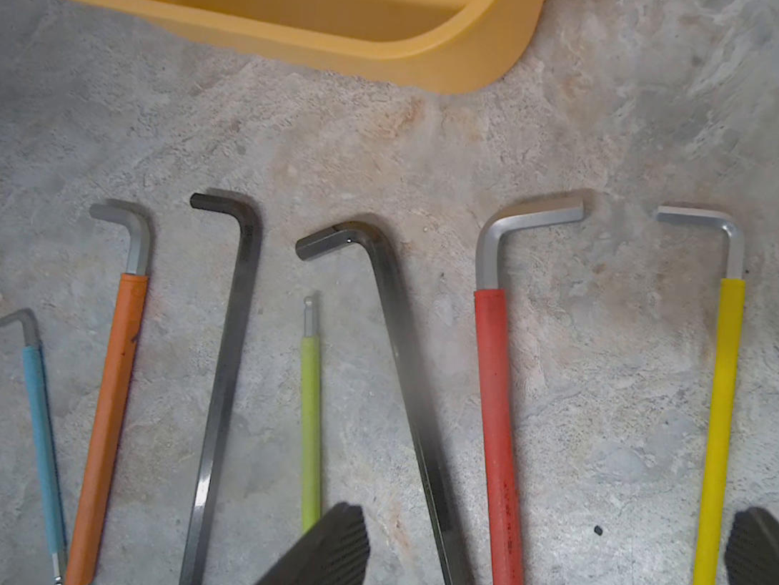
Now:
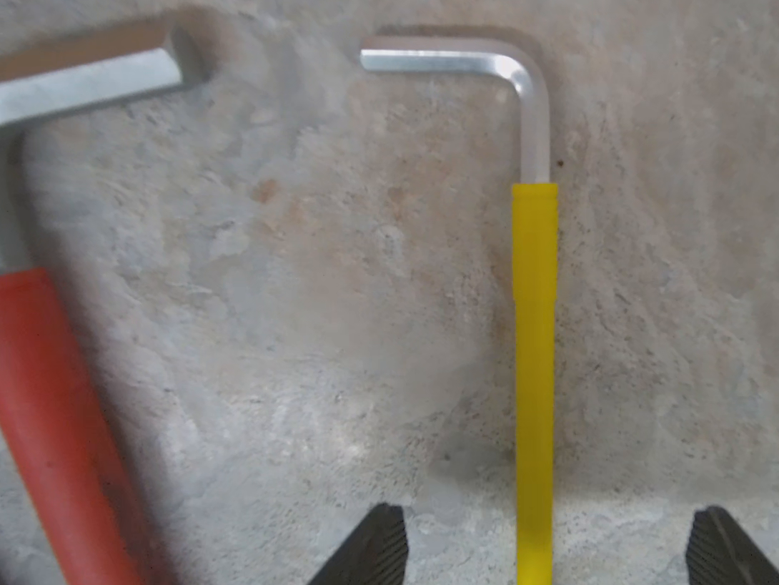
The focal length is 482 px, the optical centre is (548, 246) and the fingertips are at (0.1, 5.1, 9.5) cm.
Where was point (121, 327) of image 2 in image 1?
[523, 322]
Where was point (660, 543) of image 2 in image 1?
out of view
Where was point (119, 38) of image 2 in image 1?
[557, 200]
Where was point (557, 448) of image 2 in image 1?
[732, 432]
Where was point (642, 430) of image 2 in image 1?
out of view
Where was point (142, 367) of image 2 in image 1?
[527, 343]
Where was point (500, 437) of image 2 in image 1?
[698, 417]
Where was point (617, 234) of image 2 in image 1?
[777, 313]
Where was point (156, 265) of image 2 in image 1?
[545, 296]
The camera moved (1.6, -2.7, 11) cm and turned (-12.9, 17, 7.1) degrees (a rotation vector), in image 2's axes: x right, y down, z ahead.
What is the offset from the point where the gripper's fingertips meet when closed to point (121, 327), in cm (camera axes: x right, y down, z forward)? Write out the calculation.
In image 1: (523, 322)
Lens distortion: small
Corrected for the turn = (523, 322) rotated by (12.9, -17, -7.1) degrees = (377, 225)
Disparity in x = 377 − 121 = 256 px
Pixels from centre = 377 − 548 = -171 px
Depth = (focal length × move right − pixels from centre × move ahead) ÷ disparity = (482 × 1.6 − (-171) × 11) ÷ 256 = (771.2 − (-1881)) ÷ 256 = 2652.2 ÷ 256 = 10.4 cm
Right of the camera = (x − centre x) × depth ÷ focal length = (121 − 548) × 10.4 ÷ 482 = -9.2 cm
Down from the camera = (y − centre y) × depth ÷ focal length = (327 − 246) × 10.4 ÷ 482 = 1.7 cm
From the fingertips = (right, down, depth) − fingertips = (-9.2, 1.7, 10.4) − (0.1, 5.1, 9.5) = (-9.3, -3.4, 0.9) cm
Would the fingertips close on that exact spot? no
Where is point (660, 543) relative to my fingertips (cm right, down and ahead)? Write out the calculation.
In image 1: out of view, so can't triangulate
Depth by eye ≈ 12.2 cm
Right of the camera ≈ 2.8 cm
Down from the camera ≈ 7.0 cm
From the fingertips = (right, down, depth) − fingertips = (2.8, 7.0, 12.2) − (0.1, 5.1, 9.5) = (2.7, 1.9, 2.7) cm
Would the fingertips close on that exact spot? no
